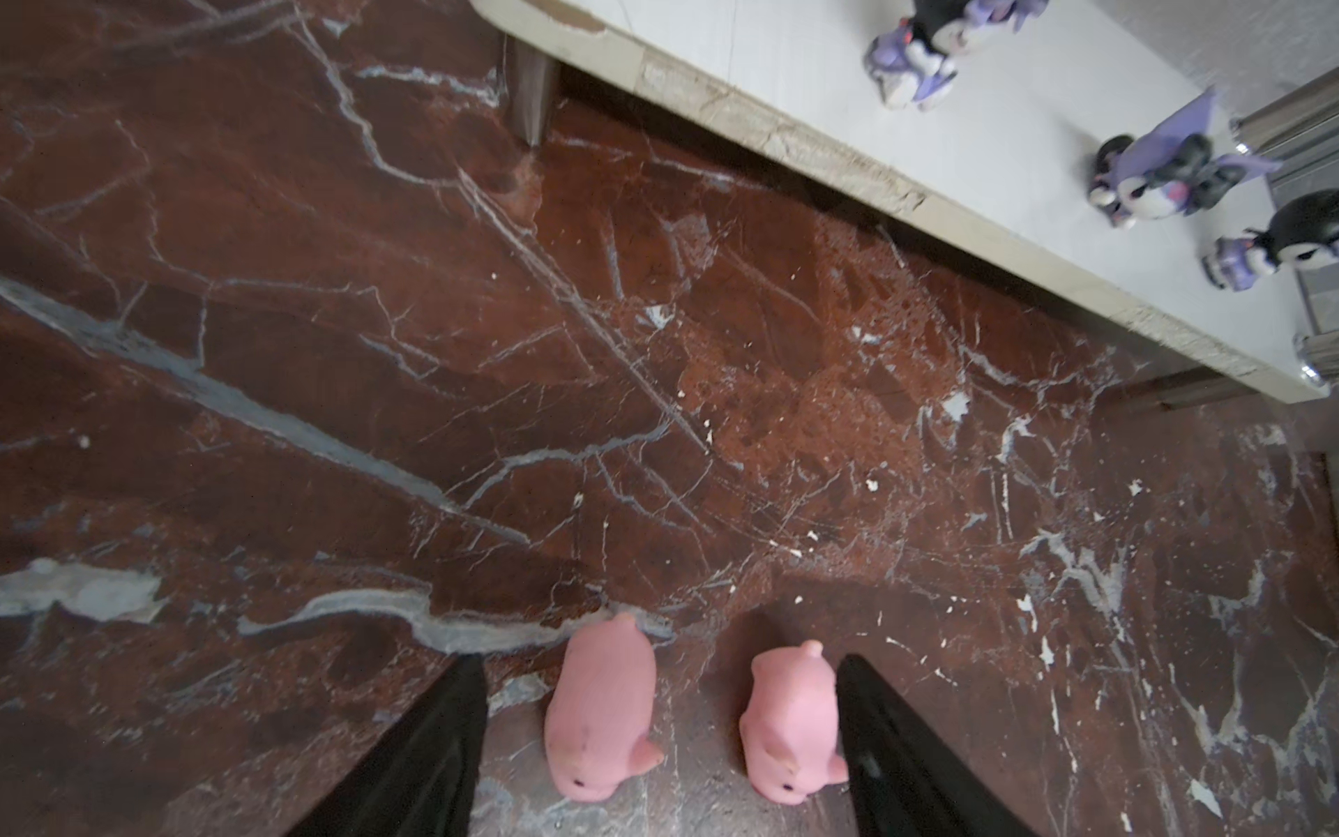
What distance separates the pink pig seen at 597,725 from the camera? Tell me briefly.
Close to 131 millimeters.
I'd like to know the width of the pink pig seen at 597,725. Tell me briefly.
About 31 millimeters, judging by the image.
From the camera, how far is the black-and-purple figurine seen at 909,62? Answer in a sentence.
It's about 173 millimeters away.
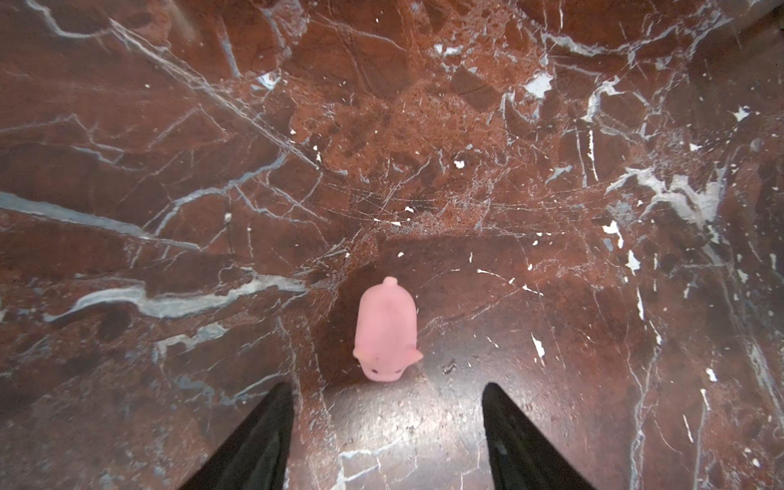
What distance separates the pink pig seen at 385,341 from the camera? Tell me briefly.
Close to 131 millimeters.
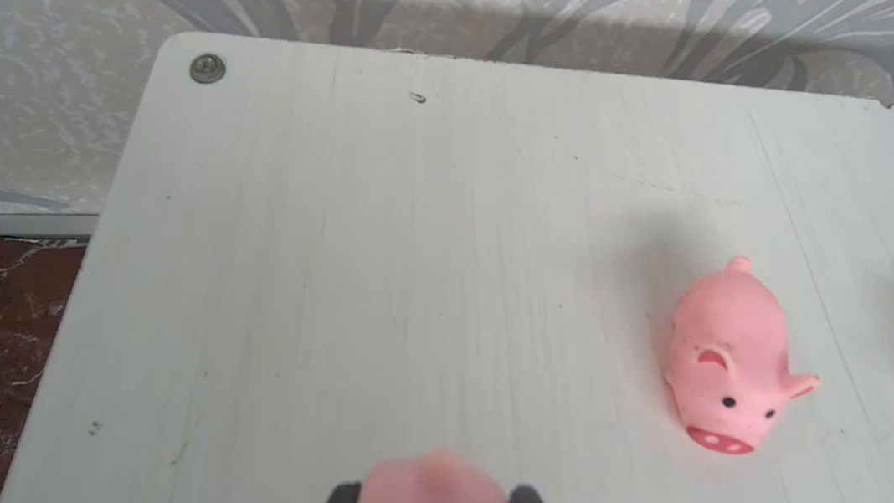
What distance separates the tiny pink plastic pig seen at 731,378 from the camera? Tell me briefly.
Close to 149 millimeters.
